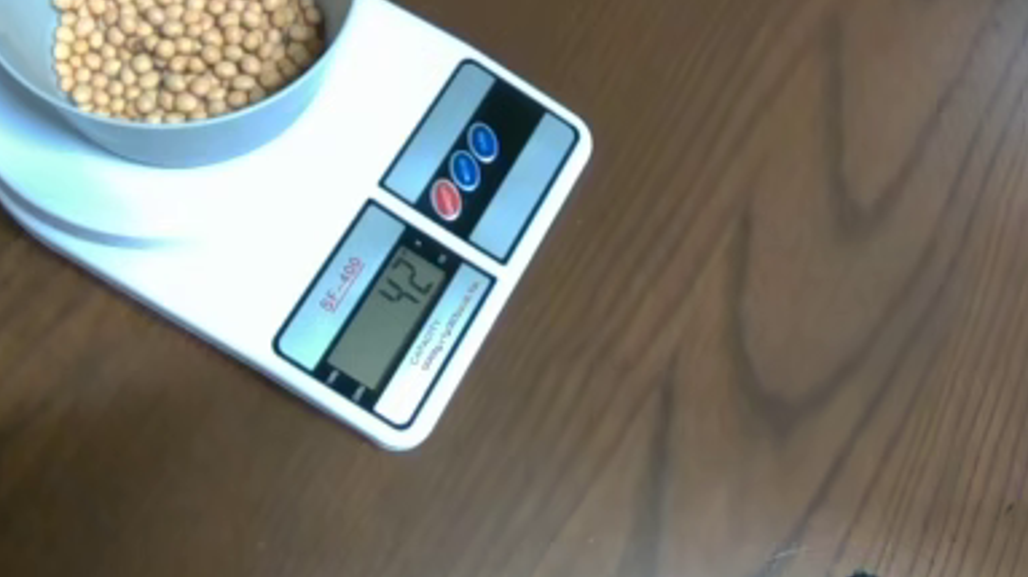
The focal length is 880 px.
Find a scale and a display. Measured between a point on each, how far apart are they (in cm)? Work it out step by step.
Scale: at (334, 248), depth ~ 31.1 cm
Display: at (401, 299), depth ~ 31.2 cm
Difference in the image plane ~ 3.0 cm
Depth difference = 31.2 - 31.1 = 0.1 cm
Straight-line distance = sqrt(difference in the image plane**2 + depth difference**2) = sqrt(3.0**2 + 0.1**2) = 3.0 cm
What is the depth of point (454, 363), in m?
0.310
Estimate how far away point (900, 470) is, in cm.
33.2
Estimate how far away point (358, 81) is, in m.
0.332
